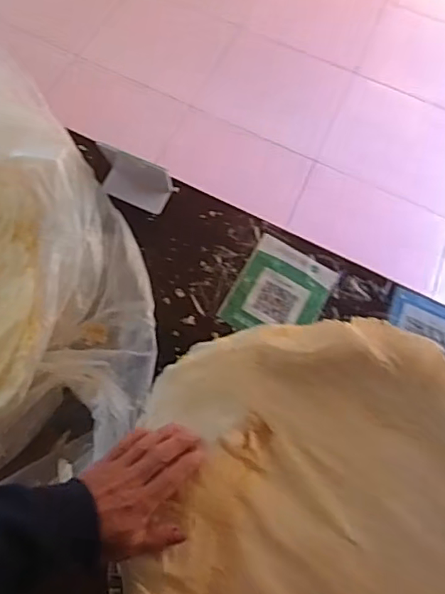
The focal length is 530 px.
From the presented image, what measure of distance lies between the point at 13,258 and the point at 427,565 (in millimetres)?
607

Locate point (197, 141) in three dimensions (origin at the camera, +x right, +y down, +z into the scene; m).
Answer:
(-0.093, -0.573, 1.917)

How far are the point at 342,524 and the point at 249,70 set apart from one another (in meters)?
1.733

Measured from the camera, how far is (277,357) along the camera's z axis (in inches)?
24.87

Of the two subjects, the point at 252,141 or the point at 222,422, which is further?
the point at 252,141

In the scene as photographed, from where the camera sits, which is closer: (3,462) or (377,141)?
(3,462)

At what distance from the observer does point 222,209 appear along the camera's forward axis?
0.919m

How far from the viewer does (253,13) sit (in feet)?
7.137

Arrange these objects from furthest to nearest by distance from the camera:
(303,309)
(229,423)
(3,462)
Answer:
(303,309) > (3,462) > (229,423)

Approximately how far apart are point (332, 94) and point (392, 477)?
1.649 metres

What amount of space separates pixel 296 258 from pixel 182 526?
49.1cm

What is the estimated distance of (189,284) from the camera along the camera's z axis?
854 millimetres

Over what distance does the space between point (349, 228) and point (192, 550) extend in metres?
1.494

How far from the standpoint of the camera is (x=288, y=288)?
89.0 centimetres

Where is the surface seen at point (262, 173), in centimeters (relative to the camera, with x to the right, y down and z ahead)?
(14.0, -46.1, 197.4)

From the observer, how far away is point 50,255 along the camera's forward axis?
0.709 m

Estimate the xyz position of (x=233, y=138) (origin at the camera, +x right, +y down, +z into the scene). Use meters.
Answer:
(0.037, -0.586, 1.939)

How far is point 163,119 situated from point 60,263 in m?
1.288

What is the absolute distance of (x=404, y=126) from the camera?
1977 millimetres

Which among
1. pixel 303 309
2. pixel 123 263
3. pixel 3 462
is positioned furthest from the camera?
pixel 303 309

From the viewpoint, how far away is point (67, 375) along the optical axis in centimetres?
72.7

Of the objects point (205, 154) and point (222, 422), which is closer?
point (222, 422)

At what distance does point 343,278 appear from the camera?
0.906m
